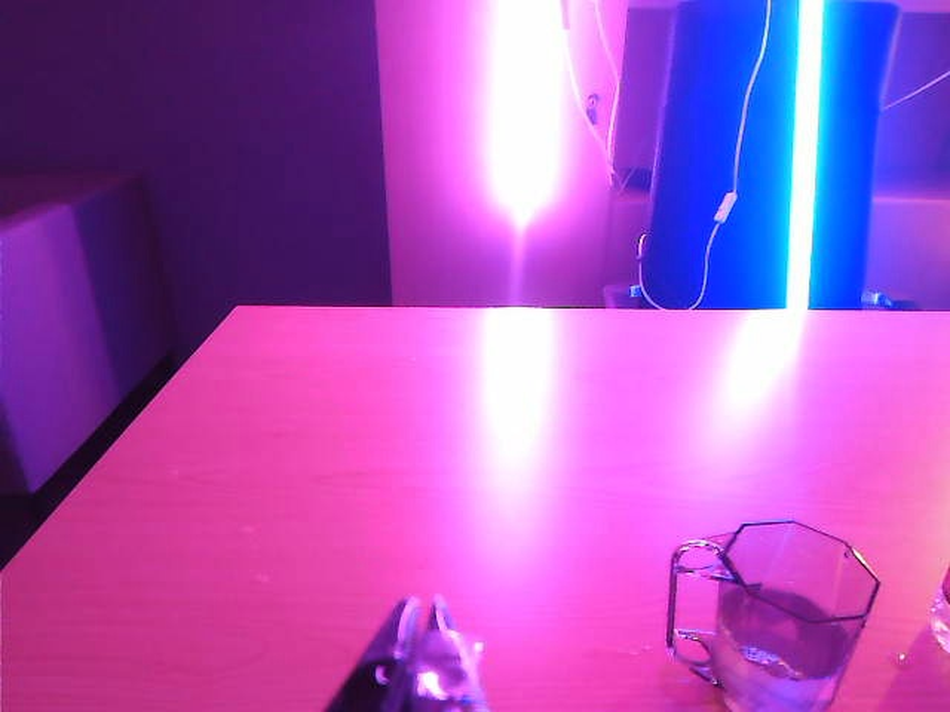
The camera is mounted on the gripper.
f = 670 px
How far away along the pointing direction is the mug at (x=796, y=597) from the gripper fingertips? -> The mug at (x=796, y=597): 9 in.
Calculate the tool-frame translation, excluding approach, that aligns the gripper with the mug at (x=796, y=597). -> You'd move 8 in right and 10 in down.
